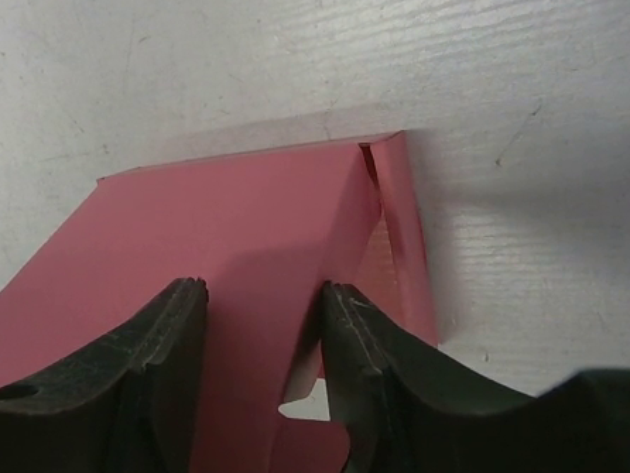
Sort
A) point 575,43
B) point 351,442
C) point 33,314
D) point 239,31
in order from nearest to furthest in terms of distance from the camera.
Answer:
point 351,442, point 575,43, point 33,314, point 239,31

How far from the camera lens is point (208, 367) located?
131mm

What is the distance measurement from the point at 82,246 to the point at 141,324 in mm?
96

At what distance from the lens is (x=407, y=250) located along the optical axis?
0.593ft

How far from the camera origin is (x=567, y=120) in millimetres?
160

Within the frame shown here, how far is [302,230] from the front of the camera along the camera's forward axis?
15.0 cm

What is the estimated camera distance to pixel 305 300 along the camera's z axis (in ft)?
0.439

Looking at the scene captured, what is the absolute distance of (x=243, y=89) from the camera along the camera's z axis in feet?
0.676

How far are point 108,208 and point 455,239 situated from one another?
12.2 cm

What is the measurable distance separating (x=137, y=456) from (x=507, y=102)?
0.460ft

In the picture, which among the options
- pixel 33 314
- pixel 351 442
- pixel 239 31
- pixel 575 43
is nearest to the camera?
pixel 351 442

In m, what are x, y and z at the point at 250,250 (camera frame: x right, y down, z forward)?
(-0.018, 0.004, 0.151)

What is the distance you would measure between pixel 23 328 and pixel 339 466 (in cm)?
11.6

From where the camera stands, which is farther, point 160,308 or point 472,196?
point 472,196

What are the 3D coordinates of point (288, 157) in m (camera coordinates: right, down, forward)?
(-0.009, -0.025, 0.176)

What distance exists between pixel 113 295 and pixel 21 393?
99 millimetres

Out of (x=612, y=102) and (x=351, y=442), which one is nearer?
(x=351, y=442)

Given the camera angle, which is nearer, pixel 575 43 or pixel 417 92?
pixel 575 43

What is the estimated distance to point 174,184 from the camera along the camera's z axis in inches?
7.55

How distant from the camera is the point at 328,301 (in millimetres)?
126

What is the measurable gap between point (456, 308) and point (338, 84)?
8.7 cm

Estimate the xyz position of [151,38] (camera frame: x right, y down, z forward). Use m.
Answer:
(-0.067, -0.081, 0.218)

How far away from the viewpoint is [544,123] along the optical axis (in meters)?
0.163
